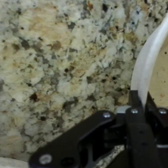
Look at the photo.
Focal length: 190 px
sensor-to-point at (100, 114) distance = 0.12 m
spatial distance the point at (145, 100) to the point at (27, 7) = 0.14 m
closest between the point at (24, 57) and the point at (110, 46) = The point at (24, 57)
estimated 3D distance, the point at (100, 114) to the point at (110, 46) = 0.14 m
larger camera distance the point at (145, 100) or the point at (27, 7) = The point at (27, 7)
